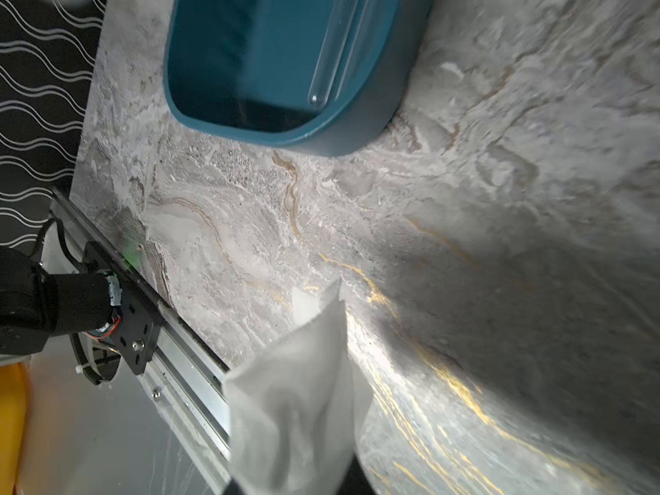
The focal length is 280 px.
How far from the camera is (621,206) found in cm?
12.9

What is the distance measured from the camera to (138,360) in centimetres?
27.5

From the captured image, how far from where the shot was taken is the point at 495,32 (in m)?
0.151

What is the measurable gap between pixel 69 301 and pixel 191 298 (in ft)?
0.434

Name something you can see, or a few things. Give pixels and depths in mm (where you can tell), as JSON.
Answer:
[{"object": "tray", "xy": [346, 137], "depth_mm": 145}, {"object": "white tissue", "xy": [293, 407]}]

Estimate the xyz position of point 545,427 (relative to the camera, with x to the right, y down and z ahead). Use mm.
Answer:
(95, 75, 137)

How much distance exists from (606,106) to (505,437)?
0.146 meters

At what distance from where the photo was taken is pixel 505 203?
147 millimetres

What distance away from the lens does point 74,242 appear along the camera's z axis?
38.8 centimetres

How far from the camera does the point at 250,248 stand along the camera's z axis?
0.224m

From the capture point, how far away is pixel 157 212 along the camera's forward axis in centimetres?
28.9

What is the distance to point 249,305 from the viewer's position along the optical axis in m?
0.222

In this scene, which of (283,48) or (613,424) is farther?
(283,48)

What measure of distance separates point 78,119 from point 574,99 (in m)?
0.648

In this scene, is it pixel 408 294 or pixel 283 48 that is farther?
pixel 283 48

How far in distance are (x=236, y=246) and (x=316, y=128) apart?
0.460ft

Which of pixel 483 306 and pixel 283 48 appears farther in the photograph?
pixel 283 48

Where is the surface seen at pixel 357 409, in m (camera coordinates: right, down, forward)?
(0.015, 0.095, 0.178)
